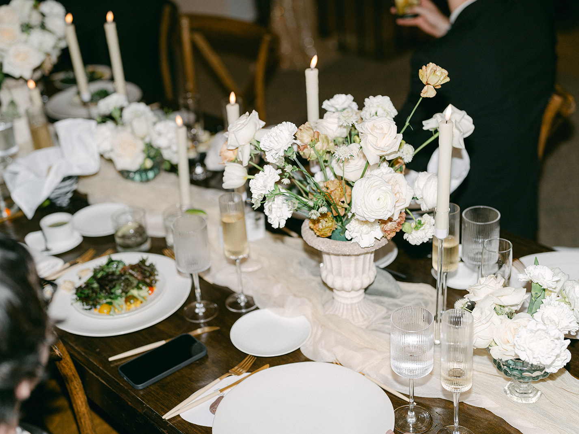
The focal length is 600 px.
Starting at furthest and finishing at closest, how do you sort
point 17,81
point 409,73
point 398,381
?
point 409,73
point 17,81
point 398,381

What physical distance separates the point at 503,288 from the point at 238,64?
16.5 ft

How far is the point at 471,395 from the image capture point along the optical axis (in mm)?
1207

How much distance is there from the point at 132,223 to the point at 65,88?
4.95ft

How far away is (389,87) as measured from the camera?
505 cm

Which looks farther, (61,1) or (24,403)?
(61,1)

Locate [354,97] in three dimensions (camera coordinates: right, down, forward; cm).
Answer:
(55, -101, 511)

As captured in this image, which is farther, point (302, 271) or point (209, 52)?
point (209, 52)

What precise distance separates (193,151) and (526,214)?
1269 mm

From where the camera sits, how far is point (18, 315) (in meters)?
0.84

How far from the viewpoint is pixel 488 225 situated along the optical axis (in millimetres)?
1471

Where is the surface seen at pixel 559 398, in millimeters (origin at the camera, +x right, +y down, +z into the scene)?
(528, 355, 1185)

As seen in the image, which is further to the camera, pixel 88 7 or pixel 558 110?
pixel 88 7

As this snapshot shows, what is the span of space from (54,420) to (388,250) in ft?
4.48

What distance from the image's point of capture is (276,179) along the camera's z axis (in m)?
1.23

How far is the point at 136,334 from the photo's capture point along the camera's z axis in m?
1.46

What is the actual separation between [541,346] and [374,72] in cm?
456

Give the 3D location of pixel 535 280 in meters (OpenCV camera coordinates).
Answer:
(0.46, 0.12, 1.13)

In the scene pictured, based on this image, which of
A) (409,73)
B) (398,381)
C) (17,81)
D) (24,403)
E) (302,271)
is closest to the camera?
(398,381)

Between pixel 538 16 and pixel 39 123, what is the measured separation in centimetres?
185

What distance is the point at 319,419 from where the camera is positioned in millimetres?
1181

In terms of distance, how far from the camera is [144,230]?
179 cm

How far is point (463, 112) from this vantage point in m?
1.29
